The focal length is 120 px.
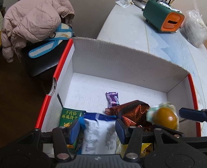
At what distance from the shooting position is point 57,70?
0.16 meters

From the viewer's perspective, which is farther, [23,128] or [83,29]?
[83,29]

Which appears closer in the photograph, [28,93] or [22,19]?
[22,19]

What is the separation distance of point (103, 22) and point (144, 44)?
791mm

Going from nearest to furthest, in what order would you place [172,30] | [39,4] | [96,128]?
[96,128], [172,30], [39,4]

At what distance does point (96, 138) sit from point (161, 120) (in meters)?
0.10

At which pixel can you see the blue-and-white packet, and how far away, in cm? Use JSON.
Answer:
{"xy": [99, 136], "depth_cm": 14.5}

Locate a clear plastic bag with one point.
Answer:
(194, 30)

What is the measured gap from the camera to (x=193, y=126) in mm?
173

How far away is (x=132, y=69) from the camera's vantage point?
258mm

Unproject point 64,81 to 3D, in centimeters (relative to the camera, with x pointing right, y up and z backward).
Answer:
(-7.3, 0.5, -21.5)

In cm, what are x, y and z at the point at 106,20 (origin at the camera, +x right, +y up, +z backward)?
(1.7, 27.9, -46.1)

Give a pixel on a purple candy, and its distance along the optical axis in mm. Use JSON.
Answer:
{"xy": [112, 98], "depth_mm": 263}

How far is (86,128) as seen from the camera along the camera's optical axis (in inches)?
5.88

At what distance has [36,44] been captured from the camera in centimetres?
69.5

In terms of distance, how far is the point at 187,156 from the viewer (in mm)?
47

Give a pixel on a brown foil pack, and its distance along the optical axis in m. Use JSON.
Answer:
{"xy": [132, 113], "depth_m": 0.198}

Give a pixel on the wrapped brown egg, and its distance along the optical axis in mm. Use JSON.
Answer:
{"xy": [164, 117], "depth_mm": 154}

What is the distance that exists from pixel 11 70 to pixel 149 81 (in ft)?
4.42

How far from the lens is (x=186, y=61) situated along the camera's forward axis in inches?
17.21

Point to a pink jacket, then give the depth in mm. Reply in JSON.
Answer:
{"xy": [34, 20], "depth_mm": 547}

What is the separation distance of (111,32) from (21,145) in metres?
0.43

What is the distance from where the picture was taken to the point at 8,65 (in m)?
1.03
